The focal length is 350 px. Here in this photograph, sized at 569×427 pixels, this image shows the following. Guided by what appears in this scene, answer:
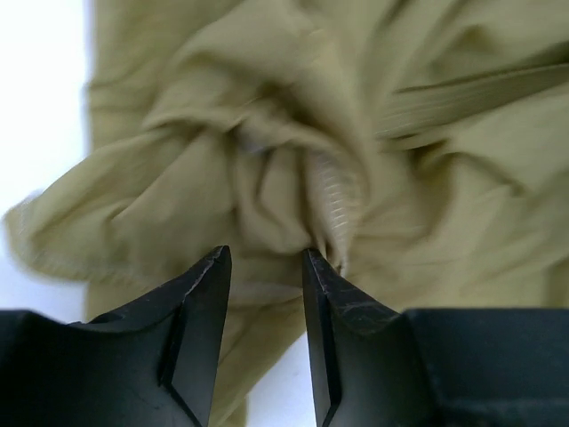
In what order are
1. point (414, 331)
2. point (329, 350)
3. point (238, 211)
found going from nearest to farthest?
1. point (414, 331)
2. point (329, 350)
3. point (238, 211)

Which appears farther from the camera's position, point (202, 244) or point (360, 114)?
point (202, 244)

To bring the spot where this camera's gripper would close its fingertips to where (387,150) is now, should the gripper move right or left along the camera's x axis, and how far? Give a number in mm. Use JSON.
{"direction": "right", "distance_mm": 49}

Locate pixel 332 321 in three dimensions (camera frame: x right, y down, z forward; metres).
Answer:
(0.013, 0.024, 0.080)

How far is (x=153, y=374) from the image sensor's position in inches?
2.62

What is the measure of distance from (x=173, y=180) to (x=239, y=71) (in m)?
0.050

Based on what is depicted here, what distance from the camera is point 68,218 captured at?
6.02 inches

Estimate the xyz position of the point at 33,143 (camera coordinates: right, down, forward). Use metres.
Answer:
(-0.116, -0.035, 0.163)

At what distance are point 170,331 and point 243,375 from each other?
9.9 cm

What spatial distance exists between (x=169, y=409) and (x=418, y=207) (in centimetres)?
11.4

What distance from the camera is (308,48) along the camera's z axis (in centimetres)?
11.4

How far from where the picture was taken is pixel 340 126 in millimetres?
123

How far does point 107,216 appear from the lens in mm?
151

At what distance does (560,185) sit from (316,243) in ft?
0.318

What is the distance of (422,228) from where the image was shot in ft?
0.464

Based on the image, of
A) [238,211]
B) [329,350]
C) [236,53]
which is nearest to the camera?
[329,350]

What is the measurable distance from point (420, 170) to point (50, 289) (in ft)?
0.601

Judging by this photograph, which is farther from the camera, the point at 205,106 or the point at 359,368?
the point at 205,106

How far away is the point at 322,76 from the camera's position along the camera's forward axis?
0.377 ft

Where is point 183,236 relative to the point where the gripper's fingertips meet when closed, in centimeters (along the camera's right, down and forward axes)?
(-3.5, -0.8, 0.2)

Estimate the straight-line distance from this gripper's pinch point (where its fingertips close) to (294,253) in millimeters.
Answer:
13

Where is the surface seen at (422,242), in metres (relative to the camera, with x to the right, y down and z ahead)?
(0.059, 0.010, 0.140)

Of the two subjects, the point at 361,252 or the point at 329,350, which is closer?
the point at 329,350

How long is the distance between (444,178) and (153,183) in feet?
0.384

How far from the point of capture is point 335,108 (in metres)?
0.120

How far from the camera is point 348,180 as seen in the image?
13.1 centimetres

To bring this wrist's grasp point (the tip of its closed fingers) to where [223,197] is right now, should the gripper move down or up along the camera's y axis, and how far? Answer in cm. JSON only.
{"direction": "up", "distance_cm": 2.5}
